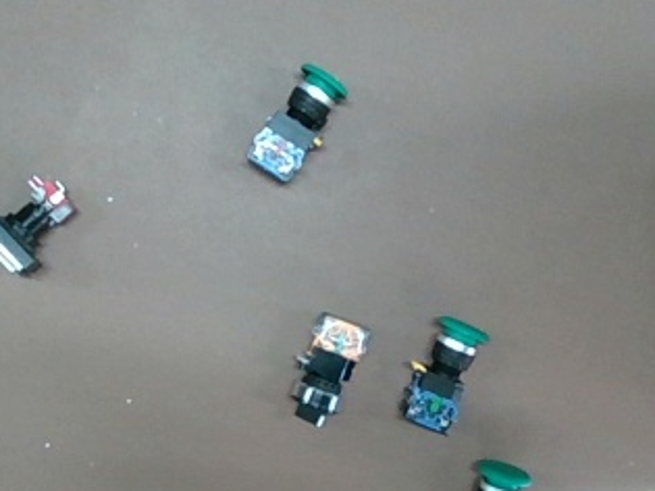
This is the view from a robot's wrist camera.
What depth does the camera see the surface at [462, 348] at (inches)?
22.4 inches
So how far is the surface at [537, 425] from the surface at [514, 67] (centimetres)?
26.2 centimetres
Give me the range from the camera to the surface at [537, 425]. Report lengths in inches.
23.7 inches
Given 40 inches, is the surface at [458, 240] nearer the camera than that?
yes
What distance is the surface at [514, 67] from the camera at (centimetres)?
59.8 centimetres
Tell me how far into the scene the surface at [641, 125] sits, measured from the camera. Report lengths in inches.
24.0 inches
